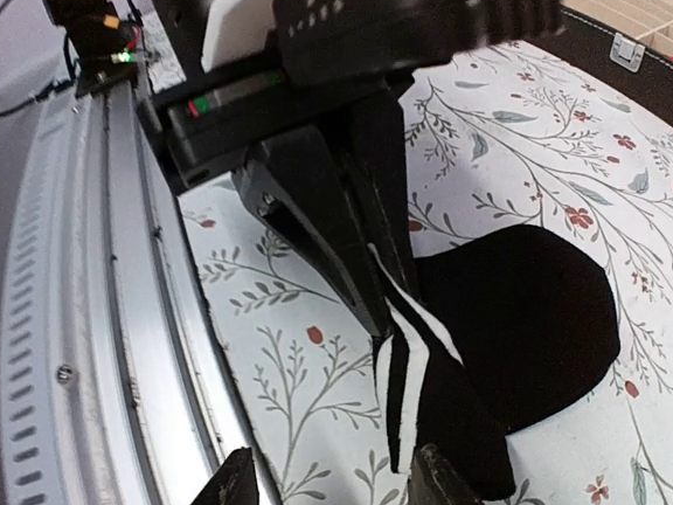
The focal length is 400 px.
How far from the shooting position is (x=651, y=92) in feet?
0.741

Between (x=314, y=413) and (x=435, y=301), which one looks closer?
(x=314, y=413)

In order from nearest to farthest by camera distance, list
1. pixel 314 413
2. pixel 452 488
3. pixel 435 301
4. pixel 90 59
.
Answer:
pixel 452 488
pixel 314 413
pixel 435 301
pixel 90 59

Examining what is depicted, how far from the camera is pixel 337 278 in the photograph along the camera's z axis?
0.147 m

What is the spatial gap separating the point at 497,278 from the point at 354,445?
0.090m

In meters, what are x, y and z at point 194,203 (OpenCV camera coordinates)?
(-0.079, -0.027, 0.212)

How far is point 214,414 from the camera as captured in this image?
0.465ft

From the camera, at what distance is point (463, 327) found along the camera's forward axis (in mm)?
150

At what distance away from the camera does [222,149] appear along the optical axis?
0.338 ft

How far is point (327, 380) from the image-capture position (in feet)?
0.481

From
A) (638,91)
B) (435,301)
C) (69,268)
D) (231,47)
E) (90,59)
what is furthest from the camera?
(90,59)

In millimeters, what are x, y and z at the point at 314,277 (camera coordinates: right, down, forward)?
(-10, 11, 175)

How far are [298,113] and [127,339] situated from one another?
129 mm

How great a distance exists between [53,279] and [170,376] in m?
0.105

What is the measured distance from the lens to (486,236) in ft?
0.585

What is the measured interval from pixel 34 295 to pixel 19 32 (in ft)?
1.836

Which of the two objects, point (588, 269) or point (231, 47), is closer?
point (231, 47)

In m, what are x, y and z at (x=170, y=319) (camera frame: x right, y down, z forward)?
(-0.076, 0.030, 0.169)

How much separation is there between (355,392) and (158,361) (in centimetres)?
8.6

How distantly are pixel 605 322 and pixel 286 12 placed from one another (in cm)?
16.4

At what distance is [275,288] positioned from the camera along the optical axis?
0.572 ft

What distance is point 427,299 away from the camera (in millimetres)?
160

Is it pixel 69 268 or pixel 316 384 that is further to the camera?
pixel 69 268
